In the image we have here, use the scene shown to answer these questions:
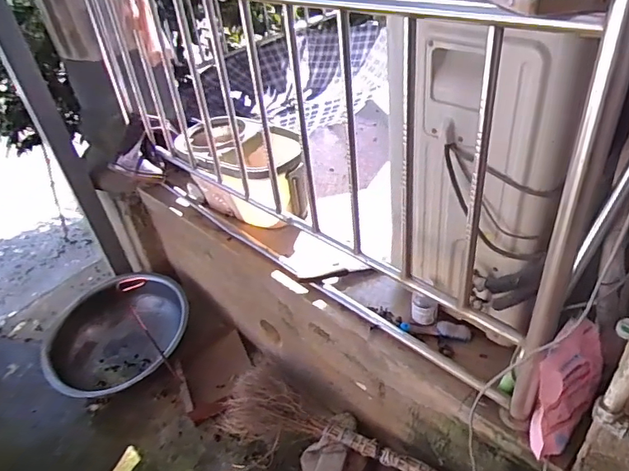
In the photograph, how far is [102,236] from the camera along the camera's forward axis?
1.546 m

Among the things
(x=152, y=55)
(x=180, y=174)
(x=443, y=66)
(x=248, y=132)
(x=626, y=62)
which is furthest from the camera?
(x=180, y=174)

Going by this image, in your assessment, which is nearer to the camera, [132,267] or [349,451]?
[349,451]

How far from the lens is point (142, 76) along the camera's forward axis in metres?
1.344

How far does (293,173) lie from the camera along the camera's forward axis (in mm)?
1279

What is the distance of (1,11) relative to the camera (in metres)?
1.416

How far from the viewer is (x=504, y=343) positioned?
3.289 feet

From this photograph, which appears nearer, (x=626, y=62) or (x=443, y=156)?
(x=626, y=62)

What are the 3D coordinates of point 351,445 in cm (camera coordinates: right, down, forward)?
(9.6, 54.1, 124.2)

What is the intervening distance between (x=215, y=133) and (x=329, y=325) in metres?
0.577

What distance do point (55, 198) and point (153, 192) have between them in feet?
2.338

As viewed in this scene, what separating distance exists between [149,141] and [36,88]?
449 mm

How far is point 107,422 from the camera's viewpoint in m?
1.453

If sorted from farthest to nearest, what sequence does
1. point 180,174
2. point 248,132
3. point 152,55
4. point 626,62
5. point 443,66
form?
point 180,174, point 248,132, point 152,55, point 443,66, point 626,62

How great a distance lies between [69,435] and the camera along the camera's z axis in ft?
4.657

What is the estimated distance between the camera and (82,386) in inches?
59.49

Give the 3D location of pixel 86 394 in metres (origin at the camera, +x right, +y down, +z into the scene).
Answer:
(-0.687, 0.480, 1.451)

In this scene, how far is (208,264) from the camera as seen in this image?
1.548 meters

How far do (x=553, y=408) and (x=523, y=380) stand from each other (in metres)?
0.061

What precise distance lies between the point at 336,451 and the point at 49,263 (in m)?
1.196

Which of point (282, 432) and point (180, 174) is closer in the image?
point (282, 432)

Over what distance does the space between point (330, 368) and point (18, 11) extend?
4.830 ft

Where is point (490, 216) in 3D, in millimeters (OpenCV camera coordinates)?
(310, -34, 850)
